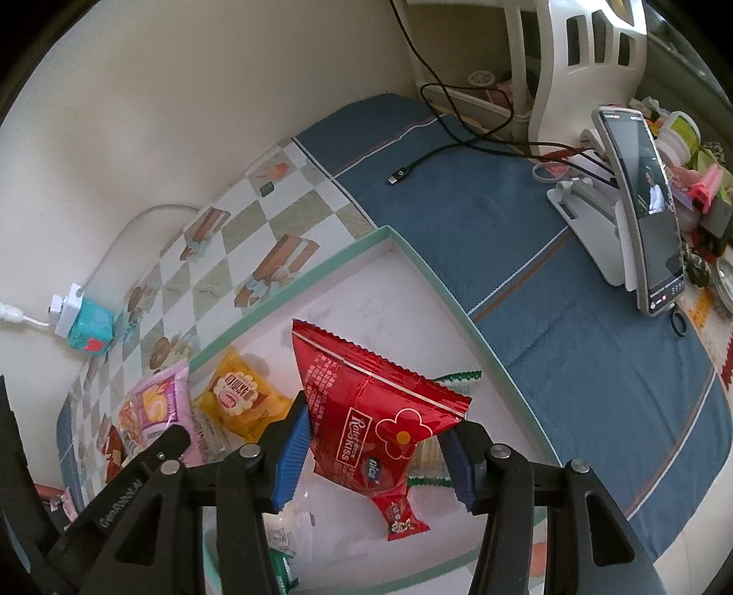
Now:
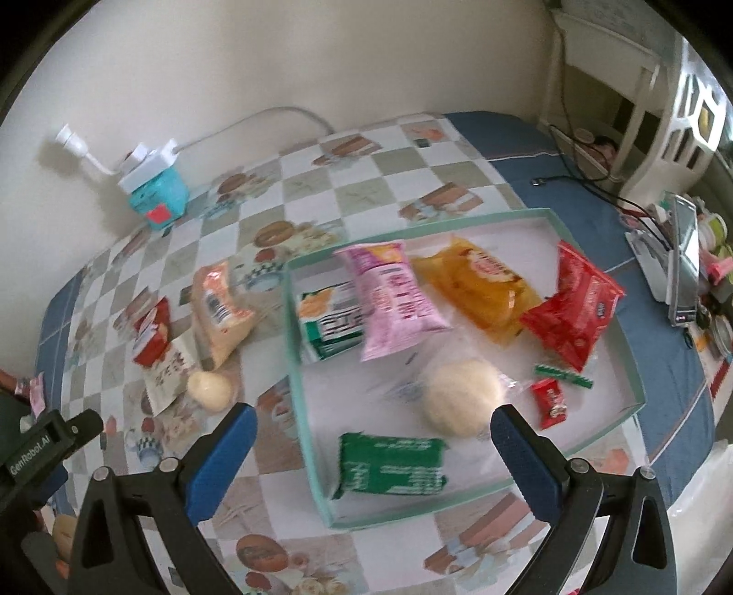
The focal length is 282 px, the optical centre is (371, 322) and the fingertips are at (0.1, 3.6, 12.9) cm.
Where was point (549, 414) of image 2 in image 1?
[392, 530]
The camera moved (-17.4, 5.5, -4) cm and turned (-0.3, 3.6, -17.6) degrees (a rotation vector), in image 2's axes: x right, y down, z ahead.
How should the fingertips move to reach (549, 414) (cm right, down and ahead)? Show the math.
In image 1: (392, 530)
Lens distortion: too large to triangulate
Depth by eye ≈ 18.0 cm
Right of the camera ≈ 13.9 cm
Down from the camera ≈ 7.2 cm
Offset = (right, down, depth) − fingertips = (13.9, 7.2, 18.0) − (0.1, 3.6, 12.9) = (13.8, 3.6, 5.1) cm
Between the fingers? no
